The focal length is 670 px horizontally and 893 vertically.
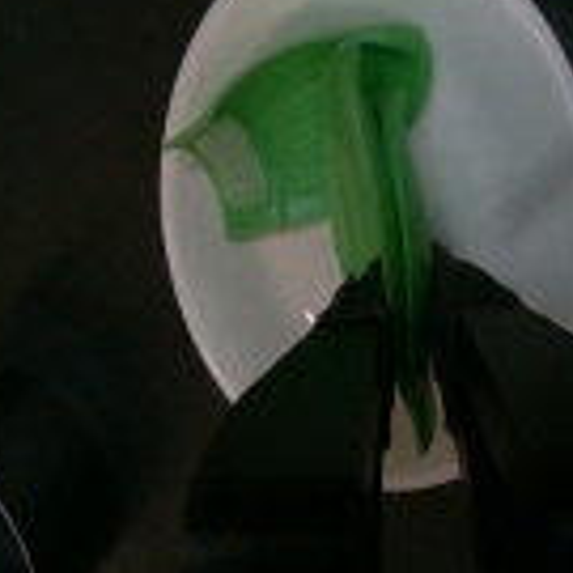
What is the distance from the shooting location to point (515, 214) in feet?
0.506

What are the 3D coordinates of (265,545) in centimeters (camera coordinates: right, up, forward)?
(-0.2, -2.1, 7.4)

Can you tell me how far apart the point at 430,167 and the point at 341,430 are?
0.090m

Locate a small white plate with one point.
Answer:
(536, 137)

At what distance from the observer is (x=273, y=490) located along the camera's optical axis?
0.249 ft

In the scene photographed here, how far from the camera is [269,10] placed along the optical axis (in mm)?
159

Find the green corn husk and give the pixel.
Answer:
(324,116)

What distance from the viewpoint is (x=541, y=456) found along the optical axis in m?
0.074

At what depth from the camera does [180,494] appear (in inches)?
8.79

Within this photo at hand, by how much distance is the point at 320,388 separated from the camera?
9.3 cm

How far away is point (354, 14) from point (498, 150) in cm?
4.2

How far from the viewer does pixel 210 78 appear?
6.61 inches

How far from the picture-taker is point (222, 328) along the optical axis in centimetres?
18.3

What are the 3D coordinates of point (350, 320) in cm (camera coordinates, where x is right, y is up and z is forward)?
(1.1, -0.4, 11.2)
